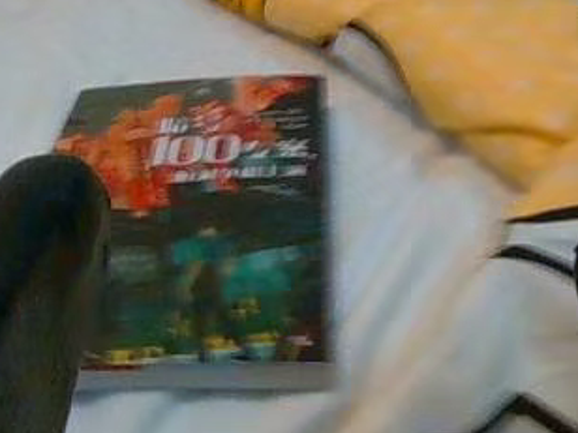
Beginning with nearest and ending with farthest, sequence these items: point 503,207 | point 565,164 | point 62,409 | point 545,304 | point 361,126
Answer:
point 62,409 < point 545,304 < point 565,164 < point 503,207 < point 361,126

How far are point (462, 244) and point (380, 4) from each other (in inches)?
6.71

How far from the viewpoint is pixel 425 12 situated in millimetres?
405

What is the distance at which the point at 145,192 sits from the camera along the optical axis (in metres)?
0.352

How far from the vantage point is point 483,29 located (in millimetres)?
383

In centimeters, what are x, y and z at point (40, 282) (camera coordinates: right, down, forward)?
(-2.5, 0.7, 7.8)

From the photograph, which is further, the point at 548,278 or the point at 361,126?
the point at 361,126

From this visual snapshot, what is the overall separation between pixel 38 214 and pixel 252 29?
17.71 inches

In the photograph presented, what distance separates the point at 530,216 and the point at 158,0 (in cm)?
39.6

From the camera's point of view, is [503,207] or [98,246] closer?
[98,246]

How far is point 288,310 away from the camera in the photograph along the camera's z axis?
0.289 m

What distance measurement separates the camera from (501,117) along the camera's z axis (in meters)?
0.342

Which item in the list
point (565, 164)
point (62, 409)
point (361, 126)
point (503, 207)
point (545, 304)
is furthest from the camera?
point (361, 126)

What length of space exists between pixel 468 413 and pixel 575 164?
10.9 centimetres

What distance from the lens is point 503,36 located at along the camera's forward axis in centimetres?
37.5

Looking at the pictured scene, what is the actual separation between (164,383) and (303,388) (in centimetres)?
5.0

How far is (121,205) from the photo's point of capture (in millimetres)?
345

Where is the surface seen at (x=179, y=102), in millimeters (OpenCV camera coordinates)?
(-59, -62, 408)

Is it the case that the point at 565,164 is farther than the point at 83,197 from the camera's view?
Yes

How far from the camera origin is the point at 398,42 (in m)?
0.400

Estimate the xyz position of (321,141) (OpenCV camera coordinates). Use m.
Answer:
(0.016, -0.036, 0.370)

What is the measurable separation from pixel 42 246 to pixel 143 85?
14.05 inches

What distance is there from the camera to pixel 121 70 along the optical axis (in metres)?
0.472
